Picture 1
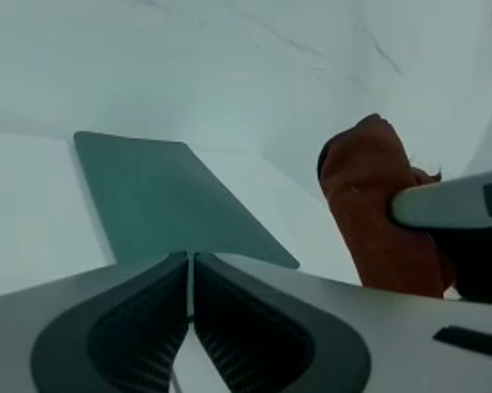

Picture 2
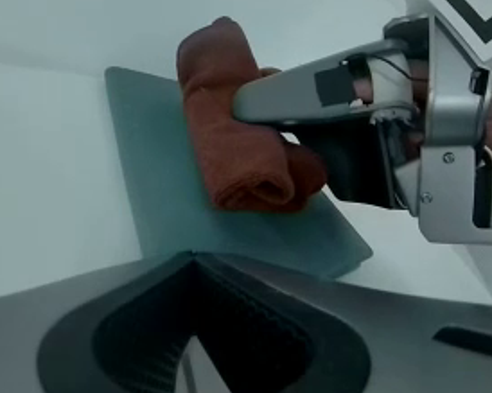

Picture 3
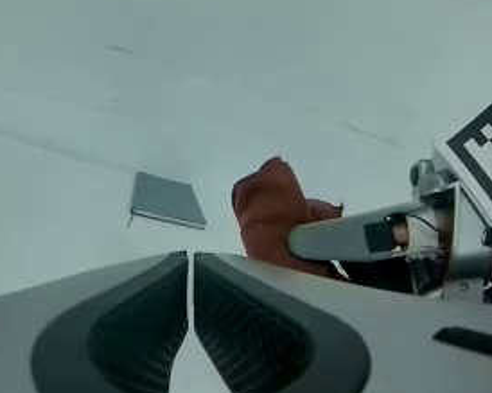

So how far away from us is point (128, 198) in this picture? Point (128, 198) sits about 0.553 meters away.
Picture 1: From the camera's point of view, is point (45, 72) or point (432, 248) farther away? Point (45, 72) sits farther back.
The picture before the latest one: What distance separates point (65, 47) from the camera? Depth: 0.177 meters.
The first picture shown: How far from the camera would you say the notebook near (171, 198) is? Depth: 0.261 meters.
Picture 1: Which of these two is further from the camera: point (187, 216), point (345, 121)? Point (345, 121) sits farther back.
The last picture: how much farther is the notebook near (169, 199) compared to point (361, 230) It's 0.420 meters farther away.
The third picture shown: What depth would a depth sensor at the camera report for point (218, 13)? 0.612 meters from the camera.
